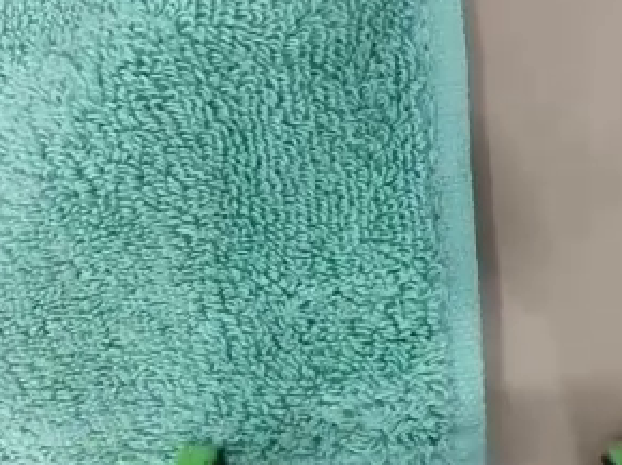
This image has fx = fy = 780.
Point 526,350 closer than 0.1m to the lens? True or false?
false
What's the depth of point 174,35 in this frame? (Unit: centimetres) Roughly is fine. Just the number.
12
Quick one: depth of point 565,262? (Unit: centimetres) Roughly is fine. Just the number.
12
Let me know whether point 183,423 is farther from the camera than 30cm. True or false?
false
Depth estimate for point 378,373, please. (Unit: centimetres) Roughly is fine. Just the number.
14
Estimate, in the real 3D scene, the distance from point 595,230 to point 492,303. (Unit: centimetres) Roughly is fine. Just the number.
2
